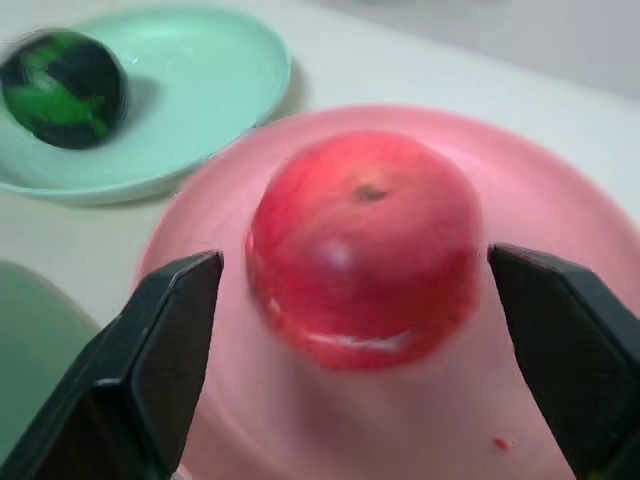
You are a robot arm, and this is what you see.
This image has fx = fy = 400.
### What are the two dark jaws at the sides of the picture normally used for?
They are used for gripping and picking up objects.

### Do you think the spot at (284, 444) or the spot at (140, 313) is closer to the camera?
spot at (140, 313)

### In the actual world, the spot at (354, 412) is how far from the glossy pink-red apple at (365, 245), in cm? Digits only.
6.1

### Between the spot at (284, 444) and the spot at (210, 270), how far is it, in cm? Digits only.
6.9

### is the glossy pink-red apple at (365, 245) closer than 8.2 cm to the camera
Reply YES or NO.
NO

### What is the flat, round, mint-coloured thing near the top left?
It is a mint-green plate.

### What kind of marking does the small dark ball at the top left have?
Bright green patches on a dark background

